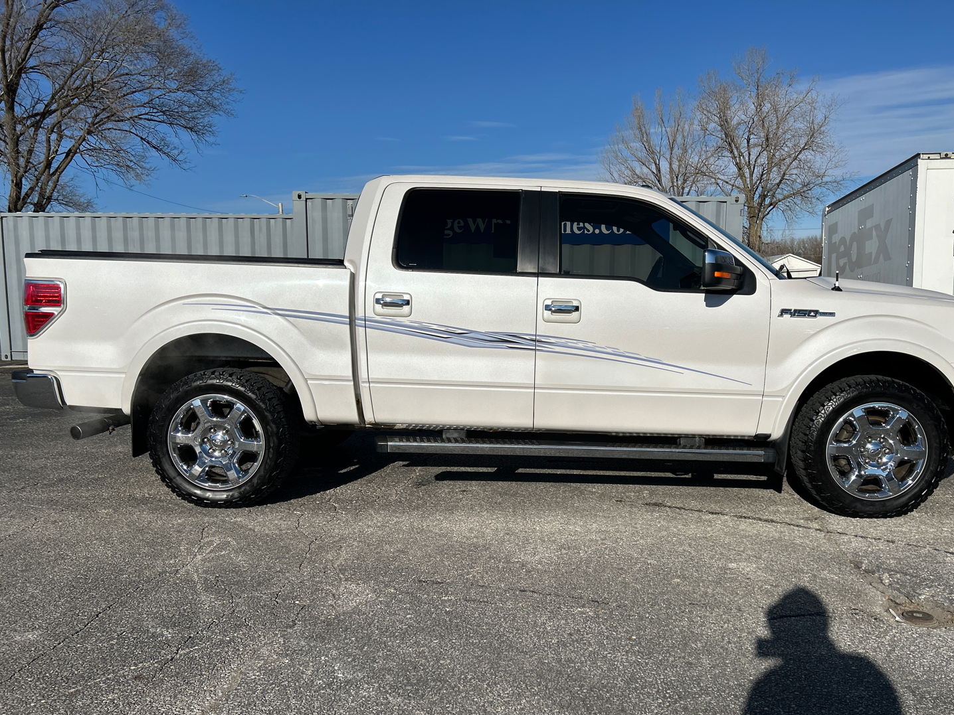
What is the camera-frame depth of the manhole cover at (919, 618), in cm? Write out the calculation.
Edge pixels: (899, 615), (935, 619)
Actual size across the view ≈ 16.0 cm
Apparent size = sqrt((935 - 899)^2 + (619 - 615)^2) = 36 px
Focal length ≈ 760 px
Distance from the camera = focal length * actual size / apparent size = 760 * 16.0 / 36 = 337.8 cm
